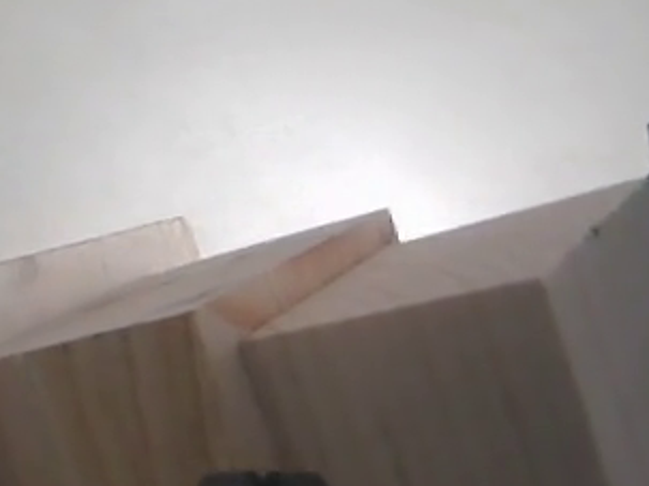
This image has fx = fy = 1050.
| camera depth of the surface at (480, 463) | 14cm |
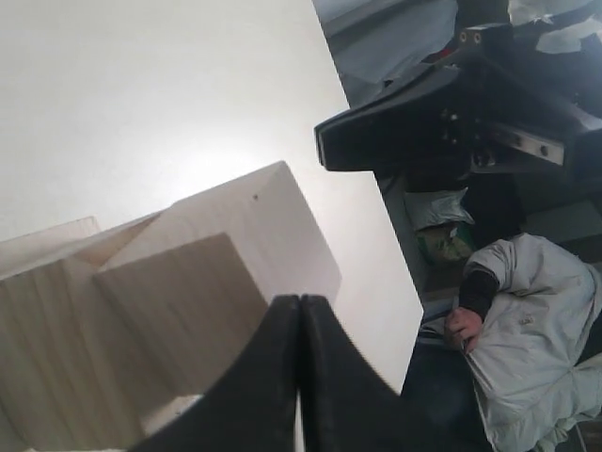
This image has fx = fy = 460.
| camera depth of the seated person at (527, 312) | 117cm |
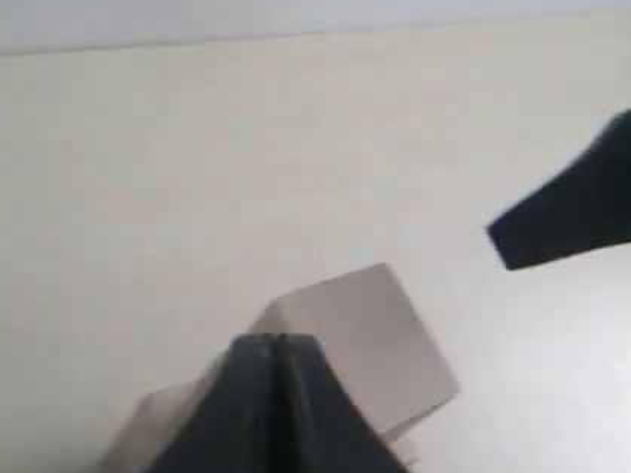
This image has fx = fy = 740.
| camera depth of the surface at (547, 166) | 63cm |
